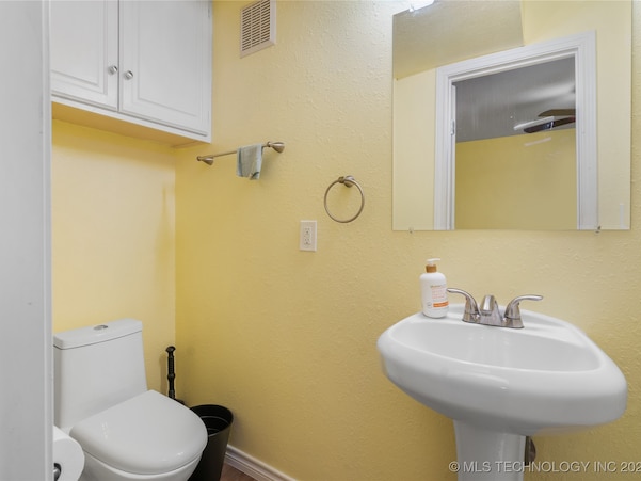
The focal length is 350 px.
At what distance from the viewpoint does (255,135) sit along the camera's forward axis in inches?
62.5

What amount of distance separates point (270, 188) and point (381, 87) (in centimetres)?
60

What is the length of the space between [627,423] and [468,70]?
3.53 ft

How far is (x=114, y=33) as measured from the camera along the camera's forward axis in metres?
1.38

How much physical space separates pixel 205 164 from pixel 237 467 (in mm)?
1460

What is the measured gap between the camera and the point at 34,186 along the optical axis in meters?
0.32

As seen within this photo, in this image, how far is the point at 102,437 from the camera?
1158 millimetres

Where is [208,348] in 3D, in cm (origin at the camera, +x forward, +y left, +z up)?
(178, 57, -55)

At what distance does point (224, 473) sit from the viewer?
1588mm

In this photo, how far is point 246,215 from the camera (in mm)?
1615

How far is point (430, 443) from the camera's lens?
116cm

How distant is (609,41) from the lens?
3.07 feet

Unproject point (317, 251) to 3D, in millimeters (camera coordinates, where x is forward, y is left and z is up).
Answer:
(1407, 14, -43)

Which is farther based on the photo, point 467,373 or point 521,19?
point 521,19

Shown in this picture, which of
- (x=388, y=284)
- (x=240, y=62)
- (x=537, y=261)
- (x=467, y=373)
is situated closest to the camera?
(x=467, y=373)

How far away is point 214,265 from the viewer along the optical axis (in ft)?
5.71

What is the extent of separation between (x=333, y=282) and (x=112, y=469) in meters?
0.94

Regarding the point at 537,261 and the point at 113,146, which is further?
the point at 113,146

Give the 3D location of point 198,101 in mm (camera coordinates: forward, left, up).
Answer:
(1691, 591, 673)

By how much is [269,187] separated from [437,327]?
35.7 inches

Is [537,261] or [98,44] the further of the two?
[98,44]

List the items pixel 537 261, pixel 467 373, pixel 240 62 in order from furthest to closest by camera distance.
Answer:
pixel 240 62, pixel 537 261, pixel 467 373

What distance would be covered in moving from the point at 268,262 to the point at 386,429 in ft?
2.60
